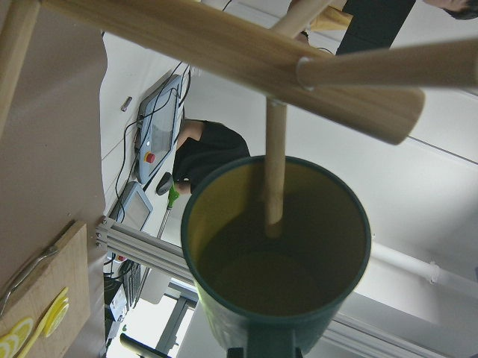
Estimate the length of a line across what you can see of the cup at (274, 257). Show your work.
Actual size ≈ 7.7 cm
Opposite edges: (184, 257), (368, 257)
Apparent size = 368 − 184 = 184 px
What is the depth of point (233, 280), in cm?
20.5
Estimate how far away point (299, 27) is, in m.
0.15
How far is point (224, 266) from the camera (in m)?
0.21
